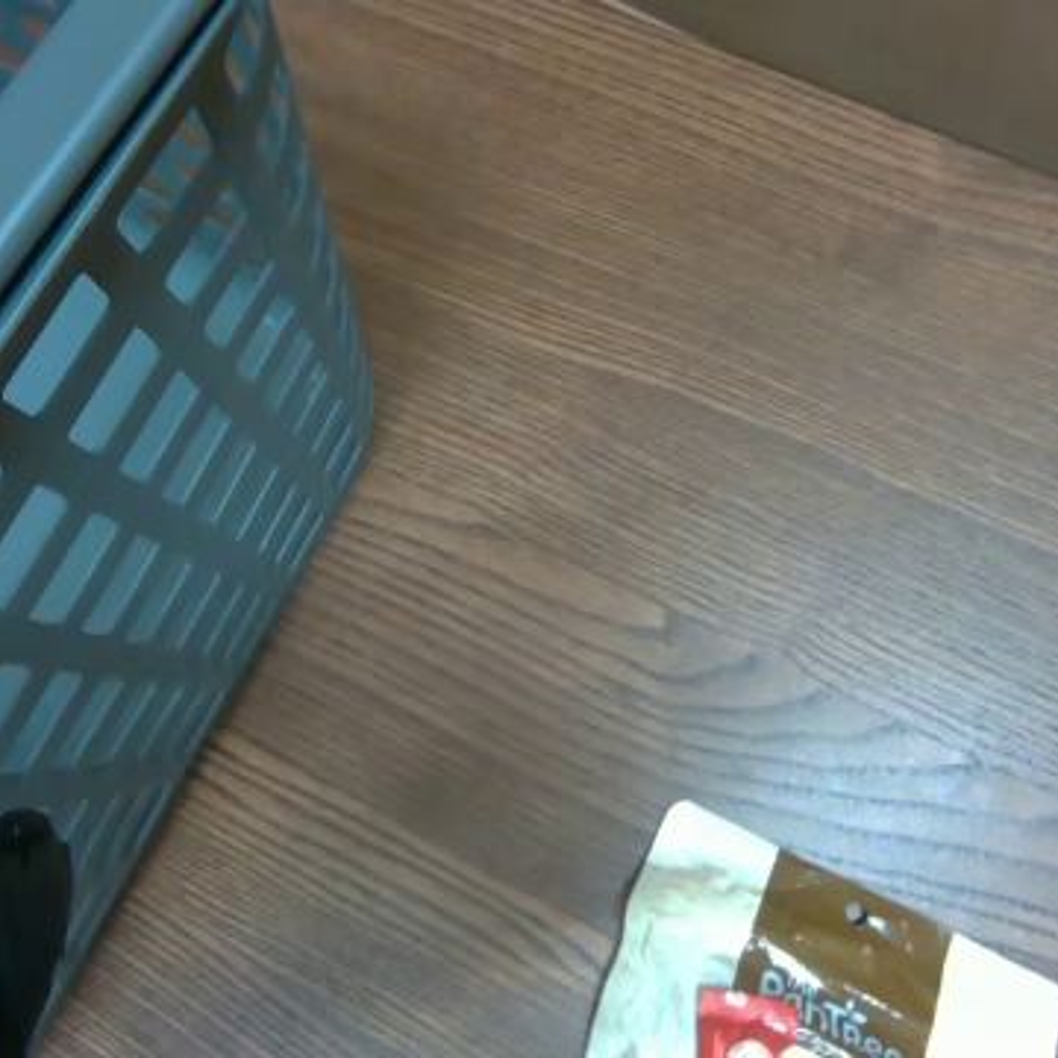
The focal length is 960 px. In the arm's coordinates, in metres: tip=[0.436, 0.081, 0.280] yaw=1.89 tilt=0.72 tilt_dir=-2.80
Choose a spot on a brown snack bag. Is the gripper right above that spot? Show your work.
Brown snack bag: at (747, 924)
Where the gripper would land: (575, 812)
Error right in the picture ≈ 0.063 m
Error up in the picture ≈ -0.039 m
Picture right, in the arm's axes = (cos(yaw), sin(yaw)) = (cos(1.89), sin(1.89)) = (-0.314, 0.949)
Picture up, in the arm's axes = (-sin(yaw), cos(yaw)) = (-0.949, -0.314)
Move = error right × picture right + error up × picture up = 0.063 × (-0.314, 0.949) + (-0.039) × (-0.949, -0.314) = (0.017, 0.072) m
Target = tip + move = (0.436, 0.081) + (0.017, 0.072) = (0.453, 0.153) m
Distance to move = √(0.017² + 0.072²) = 0.074 m
Lined up (within 0.02 m)? 0.074 ≥ 0.02, so no
